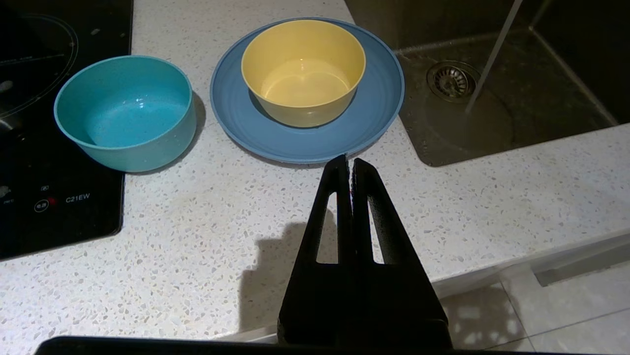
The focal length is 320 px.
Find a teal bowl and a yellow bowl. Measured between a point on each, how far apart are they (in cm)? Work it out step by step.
Teal bowl: pixel (123, 108), depth ≈ 34.5 cm
Yellow bowl: pixel (302, 69), depth ≈ 38.0 cm
Gap in the image plane ≈ 20.0 cm
Depth gap = 38.0 − 34.5 = 3.5 cm
Total distance = √(gap in the image plane² + depth gap²) = √(20.0² + 3.5²) = 20.3 cm
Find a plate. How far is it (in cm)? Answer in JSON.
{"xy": [378, 108], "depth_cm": 34.5}
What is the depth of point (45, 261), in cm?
28.0
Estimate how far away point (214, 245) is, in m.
0.289
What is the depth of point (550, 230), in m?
0.295
